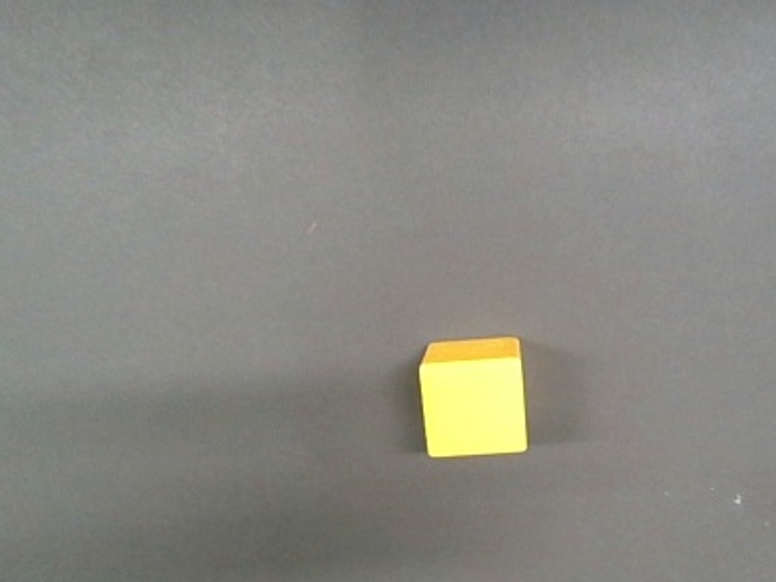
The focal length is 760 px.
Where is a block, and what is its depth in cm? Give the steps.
Location: (467, 377)
Endpoints: (421, 401), (524, 393)
Apparent size = √((524 − 421)² + (401 − 393)²) = 103 px
Actual size ≈ 5.1 cm
Depth = focal length × actual size / apparent size = 760 × 5.1 / 103 = 37.6 cm
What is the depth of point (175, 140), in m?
0.396
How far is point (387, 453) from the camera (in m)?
0.441
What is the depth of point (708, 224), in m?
0.402
